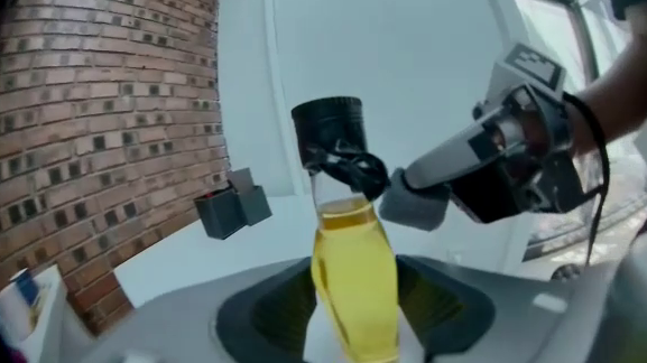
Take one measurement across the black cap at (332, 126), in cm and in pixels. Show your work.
Actual size ≈ 3.3 cm
Opposite edges: (297, 135), (362, 120)
Apparent size = √((362 − 297)² + (135 − 120)²) = 67 px
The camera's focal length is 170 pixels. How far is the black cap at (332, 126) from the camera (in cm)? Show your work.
Distance from the camera = focal length × actual size ÷ apparent size = 170 × 3.3 ÷ 67 = 8.4 cm
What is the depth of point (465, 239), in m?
0.250
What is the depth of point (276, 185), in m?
0.697
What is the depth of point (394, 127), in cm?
55.0
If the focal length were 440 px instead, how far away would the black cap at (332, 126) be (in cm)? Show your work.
Distance from the camera = focal length × actual size ÷ apparent size = 440 × 3.3 ÷ 67 = 21.7 cm
